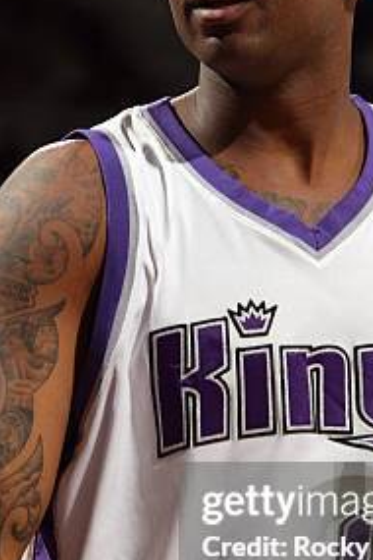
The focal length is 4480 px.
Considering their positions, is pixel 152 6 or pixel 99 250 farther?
pixel 152 6

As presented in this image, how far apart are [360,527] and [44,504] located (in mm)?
444

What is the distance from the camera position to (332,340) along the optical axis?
5.50 metres

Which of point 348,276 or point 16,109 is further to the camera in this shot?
point 16,109

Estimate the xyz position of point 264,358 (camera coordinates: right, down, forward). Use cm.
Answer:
(9, 10, 544)

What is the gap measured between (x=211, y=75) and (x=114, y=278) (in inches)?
20.2

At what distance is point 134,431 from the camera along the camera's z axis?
5.44m

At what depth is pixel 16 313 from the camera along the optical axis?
525cm

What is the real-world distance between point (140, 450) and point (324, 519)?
248 mm

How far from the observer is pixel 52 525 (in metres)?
5.54

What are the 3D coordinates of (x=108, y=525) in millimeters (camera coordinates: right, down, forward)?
(-94, 298, 5442)

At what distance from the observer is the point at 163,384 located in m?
5.40

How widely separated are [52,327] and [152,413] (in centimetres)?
22

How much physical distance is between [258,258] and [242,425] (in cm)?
26

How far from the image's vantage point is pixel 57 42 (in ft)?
87.2

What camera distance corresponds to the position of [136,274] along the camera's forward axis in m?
5.42

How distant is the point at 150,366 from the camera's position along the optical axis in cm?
541

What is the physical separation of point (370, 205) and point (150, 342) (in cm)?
56

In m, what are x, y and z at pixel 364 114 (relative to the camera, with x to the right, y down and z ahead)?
(0.24, -0.23, 6.16)

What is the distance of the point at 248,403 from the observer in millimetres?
5412

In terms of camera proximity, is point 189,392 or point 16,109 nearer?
point 189,392
